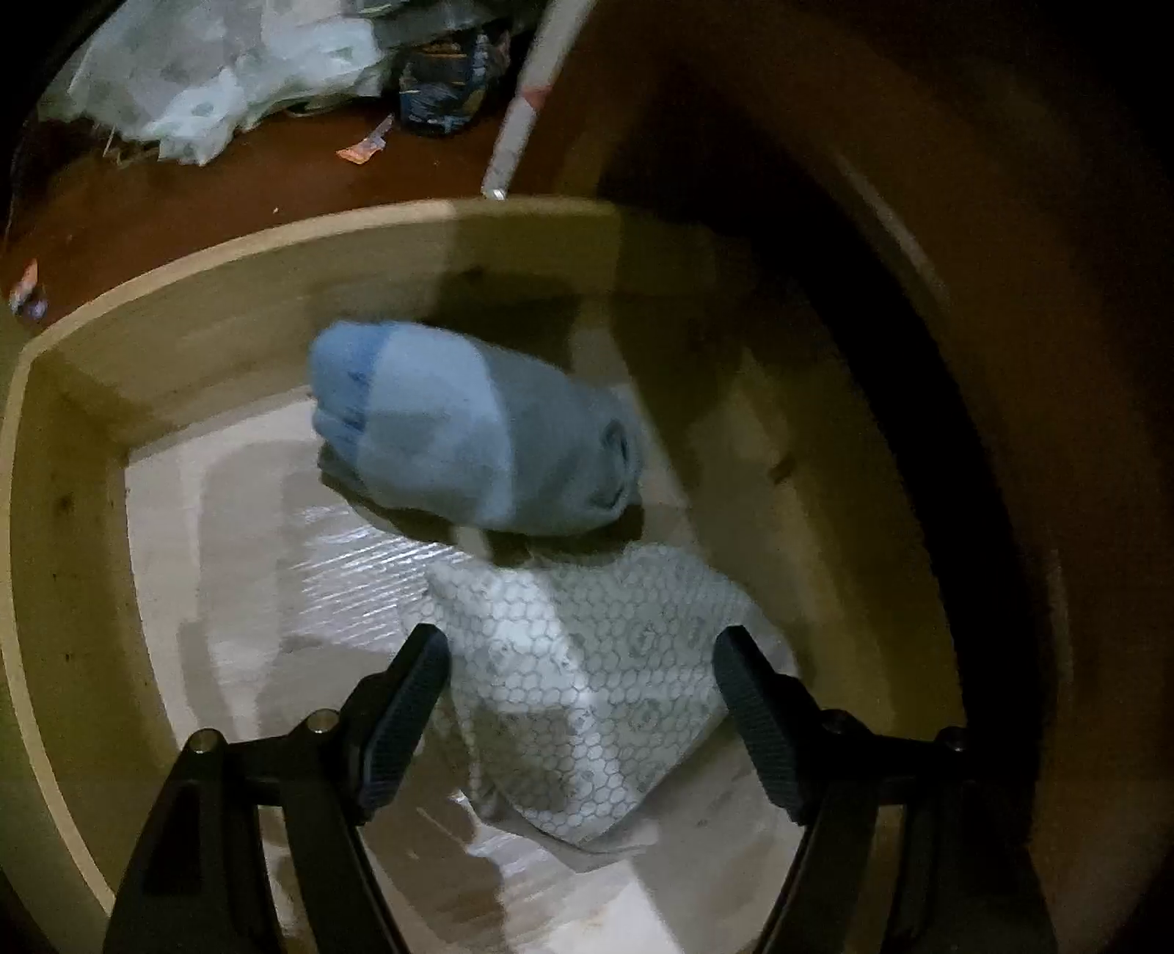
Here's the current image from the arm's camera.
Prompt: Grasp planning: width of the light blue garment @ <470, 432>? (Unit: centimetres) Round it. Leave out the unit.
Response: 5

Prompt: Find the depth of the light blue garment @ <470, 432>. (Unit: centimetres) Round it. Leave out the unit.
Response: 11

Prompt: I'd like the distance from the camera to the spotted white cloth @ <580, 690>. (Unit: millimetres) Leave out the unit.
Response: 121

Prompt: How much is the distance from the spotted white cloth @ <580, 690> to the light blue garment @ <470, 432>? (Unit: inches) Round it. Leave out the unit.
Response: 3

